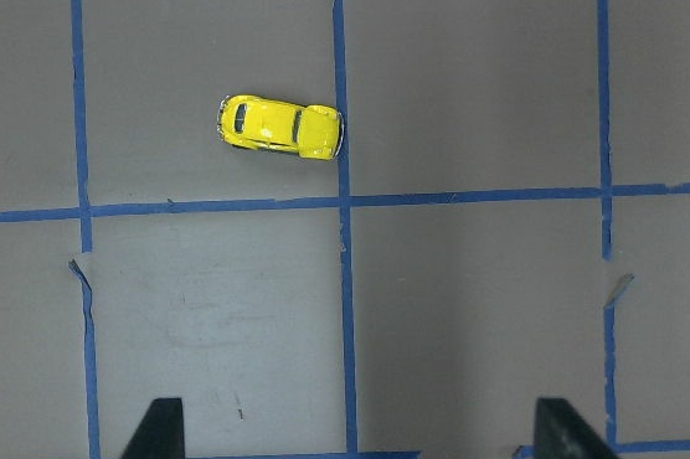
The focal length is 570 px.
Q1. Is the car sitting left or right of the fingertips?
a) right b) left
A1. b) left

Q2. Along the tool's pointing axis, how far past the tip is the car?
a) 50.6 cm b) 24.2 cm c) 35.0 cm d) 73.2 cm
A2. c) 35.0 cm

